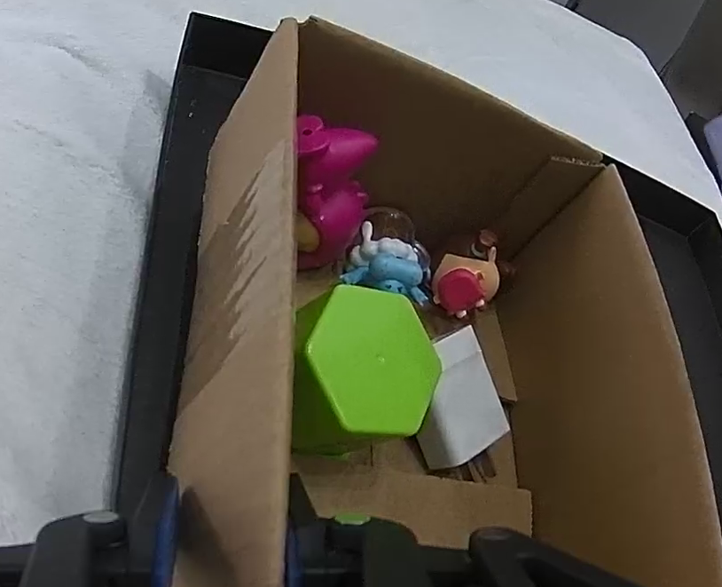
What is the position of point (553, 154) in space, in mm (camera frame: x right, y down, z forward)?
(81, -57, 264)

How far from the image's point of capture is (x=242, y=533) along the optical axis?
0.389 feet

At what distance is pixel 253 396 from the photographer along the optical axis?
137 mm

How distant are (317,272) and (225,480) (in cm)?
14.4

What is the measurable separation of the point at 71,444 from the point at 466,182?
0.188 meters

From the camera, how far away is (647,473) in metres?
0.207

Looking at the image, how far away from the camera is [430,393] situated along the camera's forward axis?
8.16 inches

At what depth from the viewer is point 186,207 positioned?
27.0 cm

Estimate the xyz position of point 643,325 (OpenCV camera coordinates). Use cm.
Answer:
(10.5, 1.0, 22.8)

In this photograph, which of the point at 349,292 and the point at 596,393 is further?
the point at 596,393

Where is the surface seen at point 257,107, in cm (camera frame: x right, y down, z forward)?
(-3.1, -6.0, 20.4)

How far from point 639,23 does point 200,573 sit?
1.647 meters

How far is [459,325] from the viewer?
0.294m

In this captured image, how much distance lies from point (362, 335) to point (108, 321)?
98 mm

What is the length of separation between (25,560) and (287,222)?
0.316ft

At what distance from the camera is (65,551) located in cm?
8.1

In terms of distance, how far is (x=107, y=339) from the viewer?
0.228 metres

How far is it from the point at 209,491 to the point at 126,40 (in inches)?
11.42

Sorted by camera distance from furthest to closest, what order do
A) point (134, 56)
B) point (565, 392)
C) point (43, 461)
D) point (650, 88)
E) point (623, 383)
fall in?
1. point (650, 88)
2. point (134, 56)
3. point (565, 392)
4. point (623, 383)
5. point (43, 461)

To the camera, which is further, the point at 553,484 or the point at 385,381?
the point at 553,484

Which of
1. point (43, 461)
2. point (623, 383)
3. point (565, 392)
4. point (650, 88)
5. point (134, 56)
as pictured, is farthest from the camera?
point (650, 88)

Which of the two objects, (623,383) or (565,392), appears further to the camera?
(565,392)

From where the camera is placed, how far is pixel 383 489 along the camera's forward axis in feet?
0.720
